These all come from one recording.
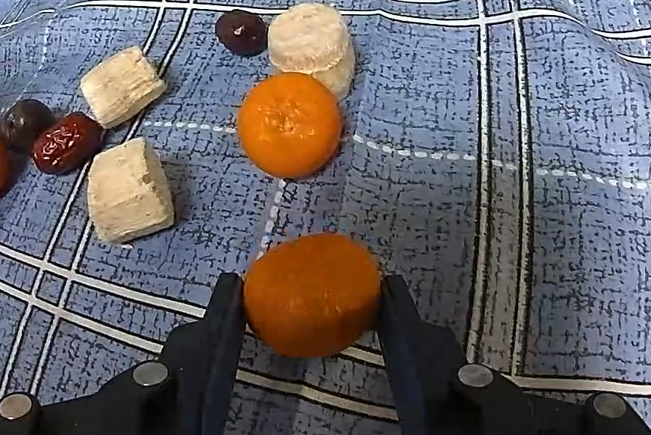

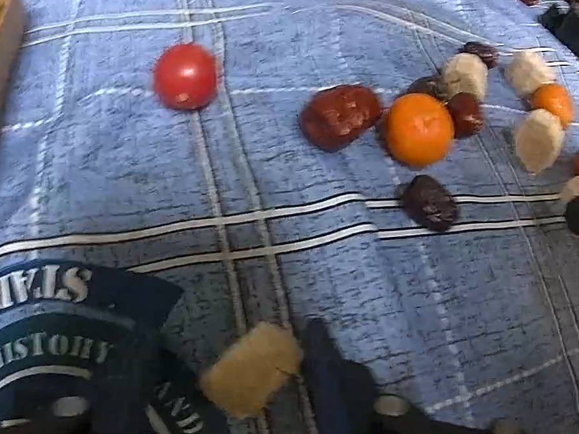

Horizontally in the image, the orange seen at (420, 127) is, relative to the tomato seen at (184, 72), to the right.
